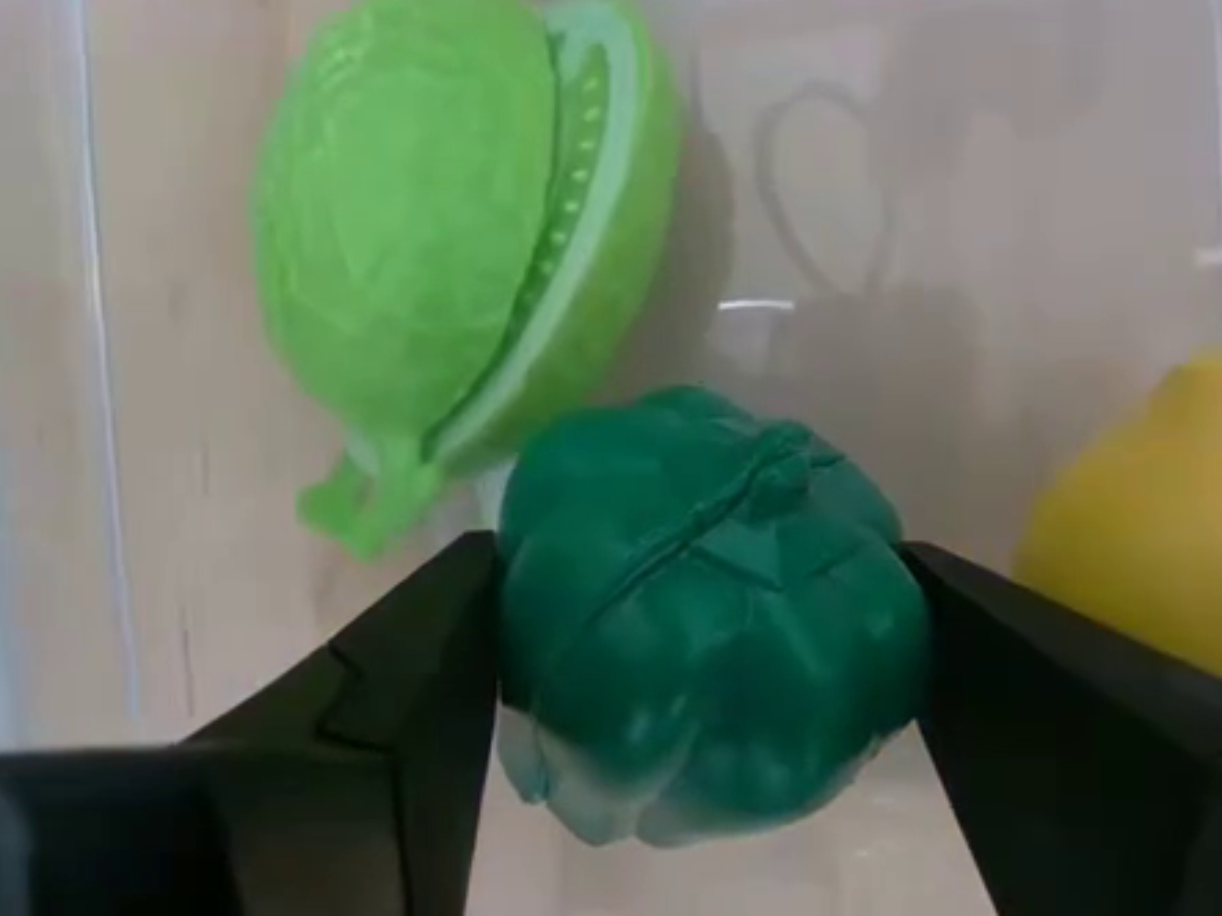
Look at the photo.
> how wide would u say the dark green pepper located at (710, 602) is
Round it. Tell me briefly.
Close to 4 cm.
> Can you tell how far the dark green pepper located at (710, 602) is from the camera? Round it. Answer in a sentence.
It's about 8 cm away.
